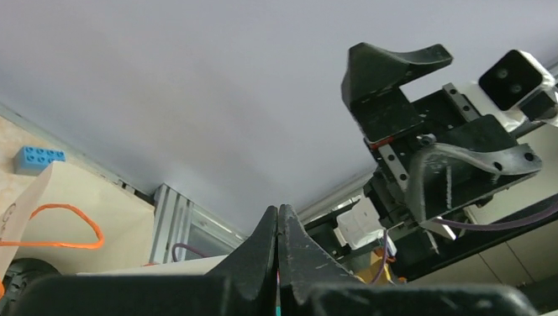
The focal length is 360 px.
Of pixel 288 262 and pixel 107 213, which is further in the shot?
pixel 107 213

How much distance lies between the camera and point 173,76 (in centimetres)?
65.9

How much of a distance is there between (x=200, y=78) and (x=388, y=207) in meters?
0.41

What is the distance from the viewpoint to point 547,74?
29.4 centimetres

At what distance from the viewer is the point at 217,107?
0.71 m

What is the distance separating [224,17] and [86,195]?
1.190ft

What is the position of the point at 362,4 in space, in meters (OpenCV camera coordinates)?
(0.136, -0.249, 0.592)

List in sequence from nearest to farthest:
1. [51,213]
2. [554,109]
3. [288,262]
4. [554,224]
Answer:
[288,262], [554,109], [51,213], [554,224]

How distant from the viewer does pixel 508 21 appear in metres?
0.62

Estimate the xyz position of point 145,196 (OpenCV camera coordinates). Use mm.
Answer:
(-304, 88, 827)

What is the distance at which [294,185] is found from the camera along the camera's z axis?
2.845 feet

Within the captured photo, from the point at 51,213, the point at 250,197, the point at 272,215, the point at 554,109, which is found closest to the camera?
the point at 272,215

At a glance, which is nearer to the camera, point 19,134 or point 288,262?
point 288,262

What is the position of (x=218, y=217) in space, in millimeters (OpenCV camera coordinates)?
(-157, 153, 933)

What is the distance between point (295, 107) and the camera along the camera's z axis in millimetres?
719

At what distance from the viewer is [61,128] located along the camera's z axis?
0.71m

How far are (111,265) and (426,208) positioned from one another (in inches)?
13.94

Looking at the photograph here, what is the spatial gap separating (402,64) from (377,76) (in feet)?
0.08

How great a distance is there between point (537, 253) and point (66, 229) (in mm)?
4431

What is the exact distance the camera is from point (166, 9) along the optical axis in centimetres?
58.2

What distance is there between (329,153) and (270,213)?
0.69 metres

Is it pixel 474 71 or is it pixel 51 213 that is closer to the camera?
pixel 51 213

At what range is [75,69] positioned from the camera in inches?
25.10
